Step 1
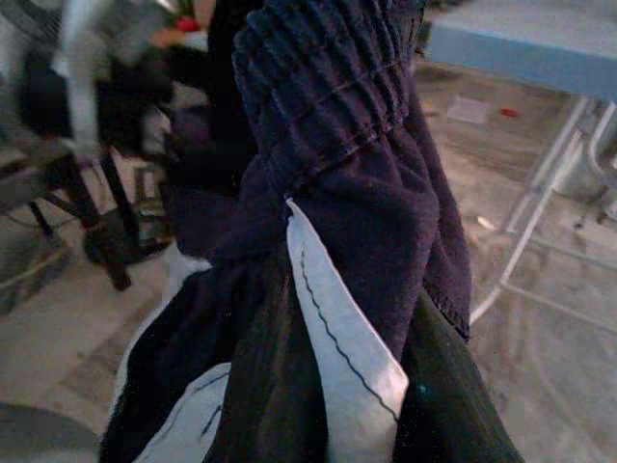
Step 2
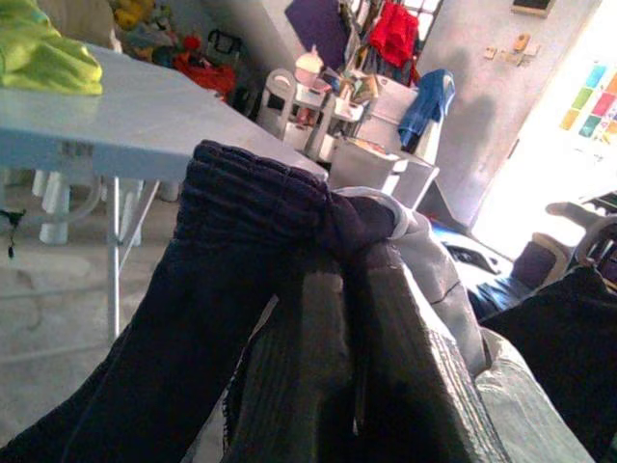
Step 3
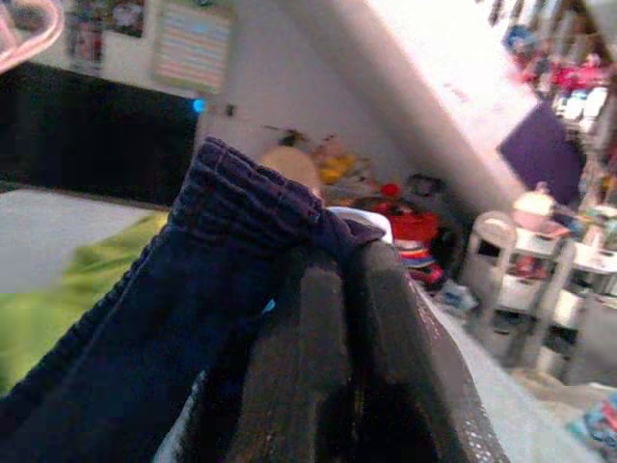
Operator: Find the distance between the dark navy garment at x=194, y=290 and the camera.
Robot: approximately 9.5 centimetres
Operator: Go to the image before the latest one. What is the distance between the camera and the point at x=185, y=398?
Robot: approximately 9.1 centimetres
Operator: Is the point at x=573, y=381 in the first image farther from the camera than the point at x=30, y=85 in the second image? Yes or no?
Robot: yes
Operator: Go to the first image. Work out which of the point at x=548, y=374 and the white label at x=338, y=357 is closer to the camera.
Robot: the white label at x=338, y=357
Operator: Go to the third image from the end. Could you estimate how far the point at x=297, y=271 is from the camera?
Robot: approximately 6.8 centimetres
